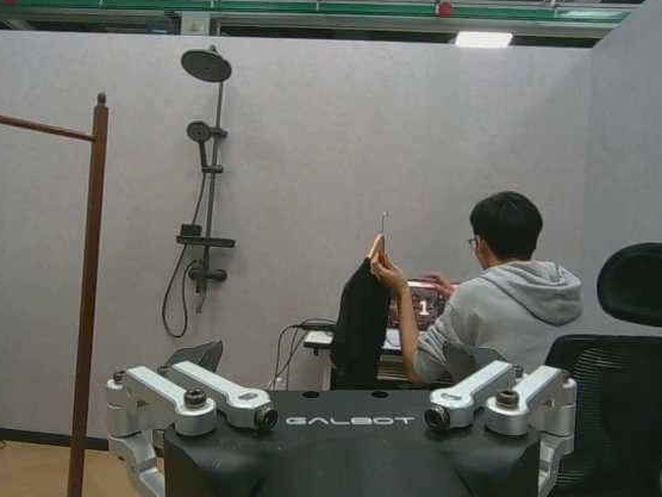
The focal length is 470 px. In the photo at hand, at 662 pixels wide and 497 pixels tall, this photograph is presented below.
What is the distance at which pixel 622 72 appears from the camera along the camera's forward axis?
205.0cm

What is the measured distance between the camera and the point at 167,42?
2412 millimetres

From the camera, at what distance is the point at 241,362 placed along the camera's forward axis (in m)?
2.358

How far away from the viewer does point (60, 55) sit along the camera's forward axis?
2.451 meters

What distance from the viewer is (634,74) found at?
6.425 feet

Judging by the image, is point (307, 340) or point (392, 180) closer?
point (307, 340)

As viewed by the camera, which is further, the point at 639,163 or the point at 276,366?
the point at 276,366

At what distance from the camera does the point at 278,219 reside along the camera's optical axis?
237.0 cm

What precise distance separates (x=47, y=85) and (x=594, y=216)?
2.875 meters

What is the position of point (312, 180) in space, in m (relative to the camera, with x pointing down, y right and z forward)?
(-0.345, -0.095, 2.368)

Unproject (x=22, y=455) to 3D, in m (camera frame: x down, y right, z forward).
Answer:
(1.028, -1.529, 2.243)

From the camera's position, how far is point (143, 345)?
2.381m

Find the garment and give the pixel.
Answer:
(361, 317)

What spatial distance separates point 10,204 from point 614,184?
9.810 feet

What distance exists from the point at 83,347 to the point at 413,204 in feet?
5.201

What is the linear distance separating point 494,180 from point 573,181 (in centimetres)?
37.5

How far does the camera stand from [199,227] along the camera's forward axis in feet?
7.561

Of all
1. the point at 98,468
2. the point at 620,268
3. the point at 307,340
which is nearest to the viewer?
the point at 620,268
